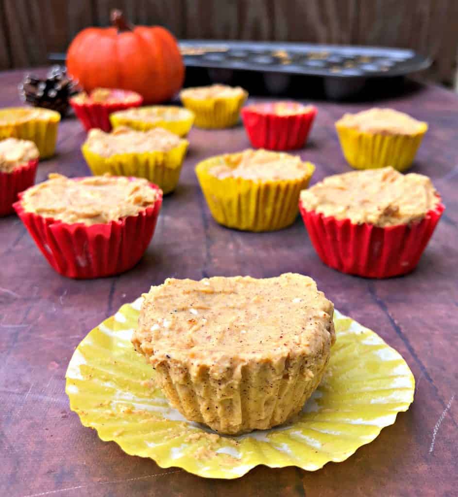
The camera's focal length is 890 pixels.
sensor-to-red cupcake liner at pixel (93, 242) distance (millimeters): 305
sensor-to-yellow cupcake liner at pixel (210, 454) distance (millimeters): 235
sensor-to-pumpkin spice fat bomb at pixel (236, 347) distance (millimeters): 239
sensor-to-spot at (288, 265) distance (millimeters): 322
sensor-to-spot at (148, 207) distance (millimeters): 312
sensor-to-spot at (417, 284) distance (millimeters): 310
spatial distance the red cupcake liner at pixel (93, 242) to the spot at (288, 265) (millimeters): 71
distance between the pumpkin spice fat bomb at pixel (236, 347) and the spot at (148, 207) (millimeters): 89
